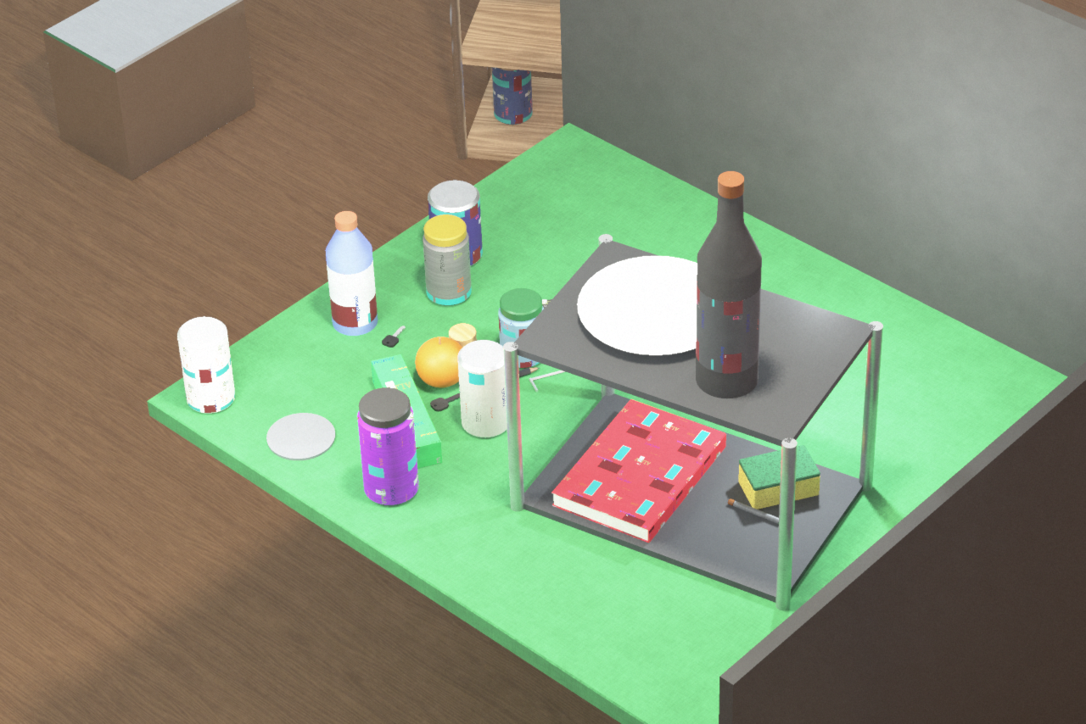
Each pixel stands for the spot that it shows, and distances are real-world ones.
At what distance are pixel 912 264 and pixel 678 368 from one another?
616mm

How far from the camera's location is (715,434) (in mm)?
3699

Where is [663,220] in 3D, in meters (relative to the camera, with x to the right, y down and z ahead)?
(0.175, -0.206, 4.107)

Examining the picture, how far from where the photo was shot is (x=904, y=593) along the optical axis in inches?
134.36

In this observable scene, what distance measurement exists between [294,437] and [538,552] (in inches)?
15.55

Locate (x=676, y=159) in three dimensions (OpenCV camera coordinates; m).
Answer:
(0.198, -0.299, 4.166)

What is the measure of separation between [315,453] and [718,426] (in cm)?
53.8

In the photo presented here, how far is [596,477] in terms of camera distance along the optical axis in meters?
3.641

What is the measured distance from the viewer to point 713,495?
3643mm

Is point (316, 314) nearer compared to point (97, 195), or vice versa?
point (316, 314)

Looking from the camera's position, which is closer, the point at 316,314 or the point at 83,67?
the point at 316,314

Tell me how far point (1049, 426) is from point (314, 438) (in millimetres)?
968

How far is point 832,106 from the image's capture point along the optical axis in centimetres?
387.2

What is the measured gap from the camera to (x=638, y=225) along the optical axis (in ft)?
13.449

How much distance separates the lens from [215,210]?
5571 mm

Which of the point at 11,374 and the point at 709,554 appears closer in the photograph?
the point at 709,554

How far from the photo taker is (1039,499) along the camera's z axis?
11.827 ft
